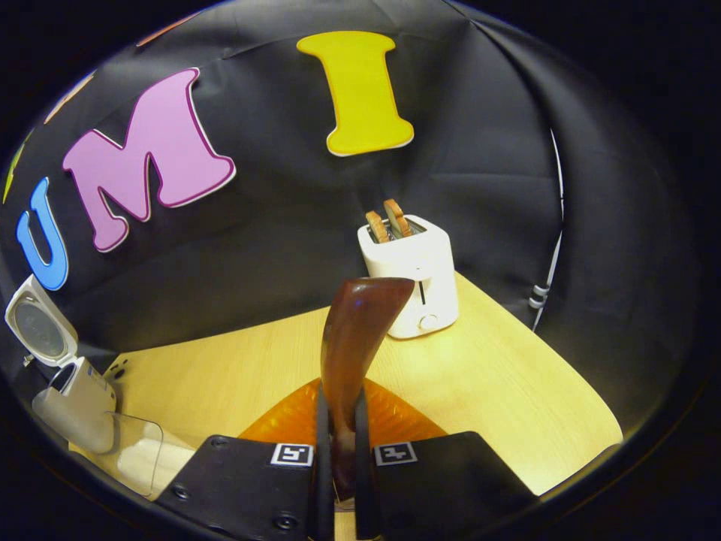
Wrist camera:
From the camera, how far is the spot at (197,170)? 30.4 centimeters.
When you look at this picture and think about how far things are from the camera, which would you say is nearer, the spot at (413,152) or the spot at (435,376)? The spot at (435,376).
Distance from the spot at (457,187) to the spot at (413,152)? 11.5 centimeters.
